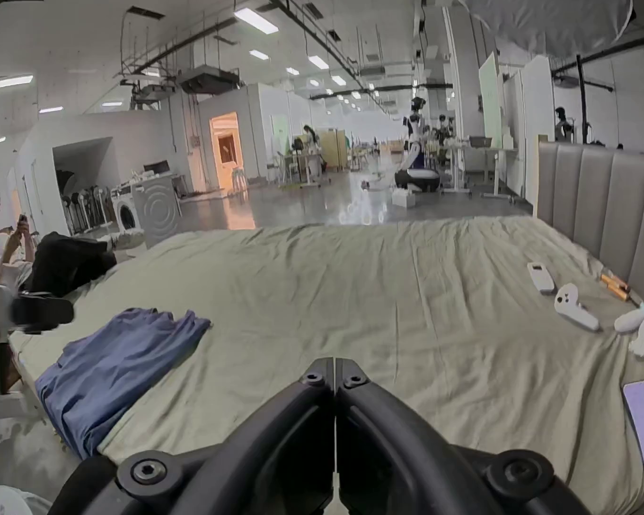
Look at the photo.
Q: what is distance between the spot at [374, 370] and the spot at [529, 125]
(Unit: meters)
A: Straight line: 3.44 meters.
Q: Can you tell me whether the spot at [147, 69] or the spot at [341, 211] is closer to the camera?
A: the spot at [341, 211]
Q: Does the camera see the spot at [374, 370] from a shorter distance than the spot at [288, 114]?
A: yes
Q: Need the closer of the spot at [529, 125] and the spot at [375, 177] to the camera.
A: The spot at [529, 125] is nearer the lens.
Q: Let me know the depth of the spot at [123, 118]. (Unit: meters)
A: 5.41 meters or so.
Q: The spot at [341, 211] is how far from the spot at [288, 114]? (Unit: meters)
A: Around 5.48 meters, point to point.
